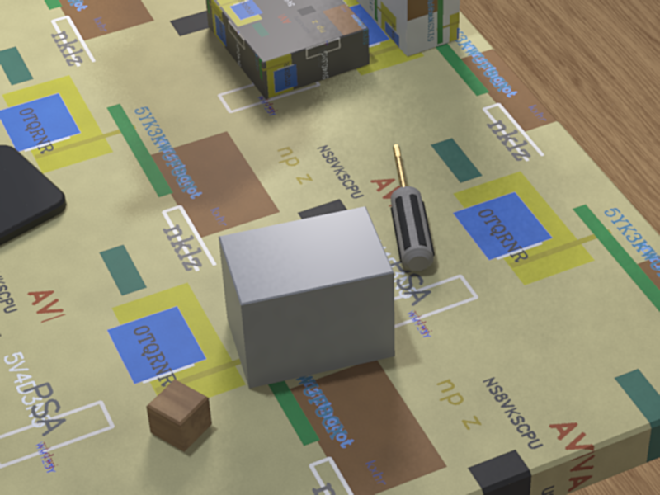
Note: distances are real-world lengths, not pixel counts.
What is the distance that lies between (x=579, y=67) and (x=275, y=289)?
1577 millimetres

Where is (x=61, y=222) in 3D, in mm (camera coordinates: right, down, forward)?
(-147, -14, 945)

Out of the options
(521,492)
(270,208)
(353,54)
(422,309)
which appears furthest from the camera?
(353,54)

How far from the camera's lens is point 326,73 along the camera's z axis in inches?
40.38

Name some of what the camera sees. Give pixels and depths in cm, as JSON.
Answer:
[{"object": "cube", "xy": [179, 415], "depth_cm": 81.1}, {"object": "block", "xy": [308, 296], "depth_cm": 81.8}]

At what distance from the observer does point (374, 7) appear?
106.4cm

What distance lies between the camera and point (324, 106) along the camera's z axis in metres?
1.01

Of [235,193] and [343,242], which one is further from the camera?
[235,193]

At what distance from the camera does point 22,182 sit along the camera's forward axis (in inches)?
37.68

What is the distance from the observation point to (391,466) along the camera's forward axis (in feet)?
2.66

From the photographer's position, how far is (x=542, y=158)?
3.182 ft

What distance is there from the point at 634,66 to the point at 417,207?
1.47 meters

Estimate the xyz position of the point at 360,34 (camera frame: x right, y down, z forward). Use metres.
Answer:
(0.018, -0.126, 1.019)

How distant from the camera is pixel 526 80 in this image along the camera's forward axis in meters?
2.31

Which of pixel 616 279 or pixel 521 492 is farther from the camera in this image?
pixel 616 279

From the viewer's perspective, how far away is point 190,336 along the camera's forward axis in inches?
34.58

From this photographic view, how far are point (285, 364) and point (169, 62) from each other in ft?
0.90

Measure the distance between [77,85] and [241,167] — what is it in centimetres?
12.9
